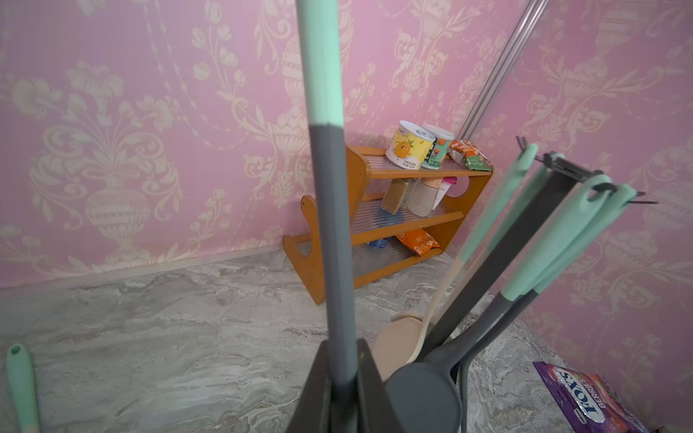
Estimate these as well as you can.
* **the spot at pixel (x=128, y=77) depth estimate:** 327 millimetres
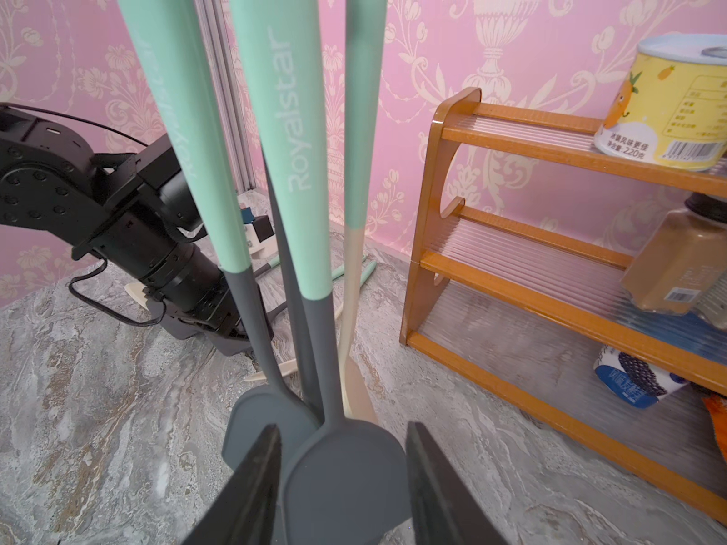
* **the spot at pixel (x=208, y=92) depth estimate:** 76 millimetres
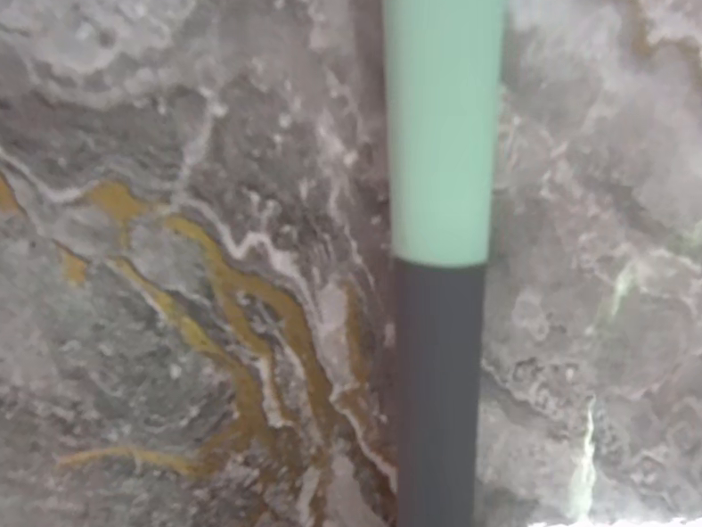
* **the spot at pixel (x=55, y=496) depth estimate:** 89 millimetres
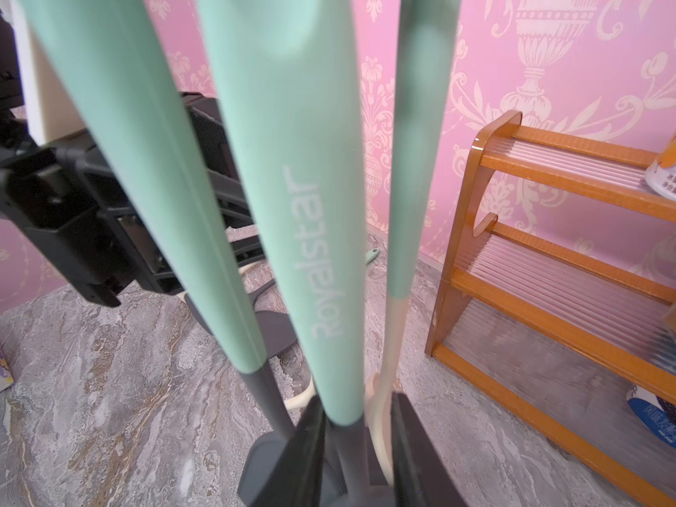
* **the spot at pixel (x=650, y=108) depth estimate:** 282 millimetres
